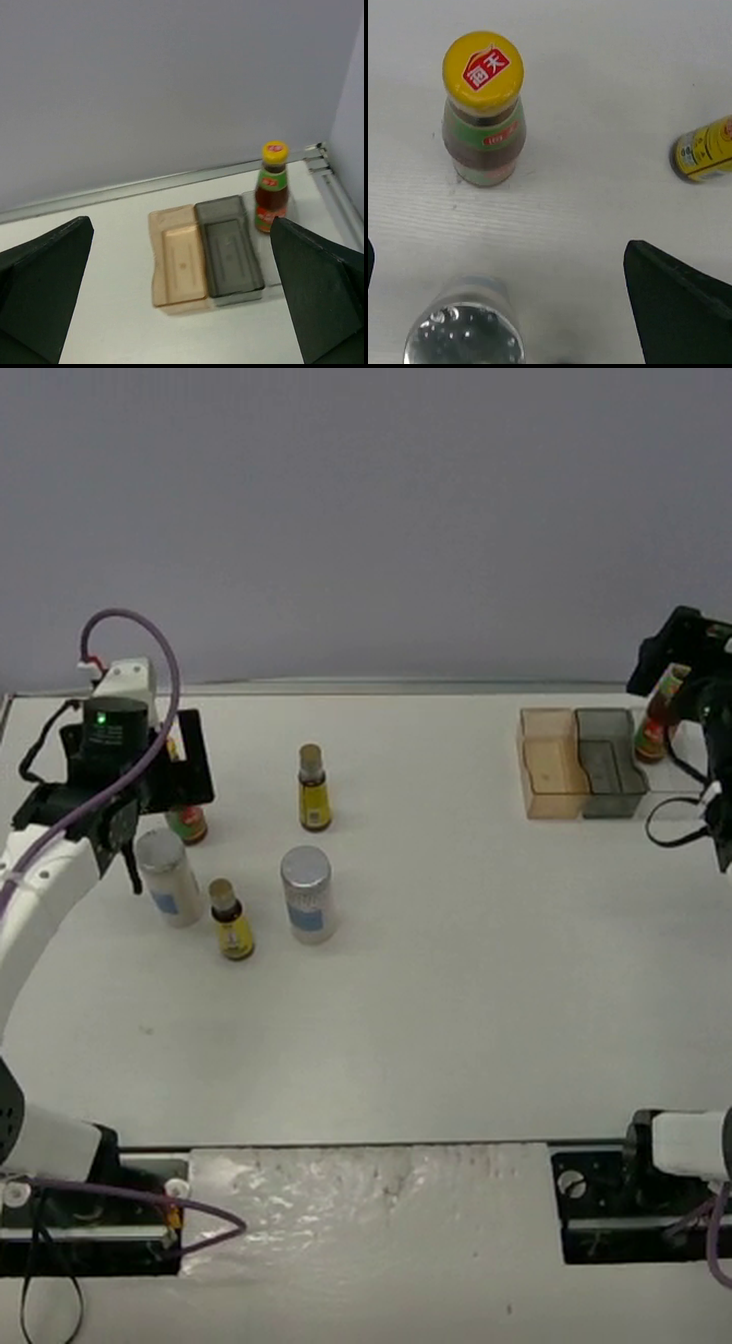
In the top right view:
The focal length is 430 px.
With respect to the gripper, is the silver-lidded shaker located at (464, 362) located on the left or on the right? Left
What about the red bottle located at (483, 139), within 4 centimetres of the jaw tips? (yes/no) No
